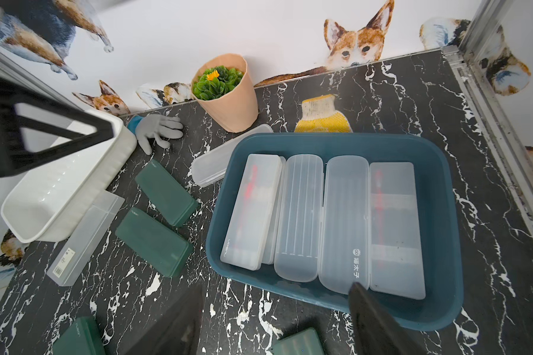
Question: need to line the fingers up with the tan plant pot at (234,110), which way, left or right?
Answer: left

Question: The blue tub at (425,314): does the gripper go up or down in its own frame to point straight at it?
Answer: down

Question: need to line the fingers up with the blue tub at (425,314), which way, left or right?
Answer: right

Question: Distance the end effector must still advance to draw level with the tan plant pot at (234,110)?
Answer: approx. 39.5 cm

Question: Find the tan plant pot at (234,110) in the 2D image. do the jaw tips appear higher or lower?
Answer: lower

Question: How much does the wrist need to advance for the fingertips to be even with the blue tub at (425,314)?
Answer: approx. 8.7 cm

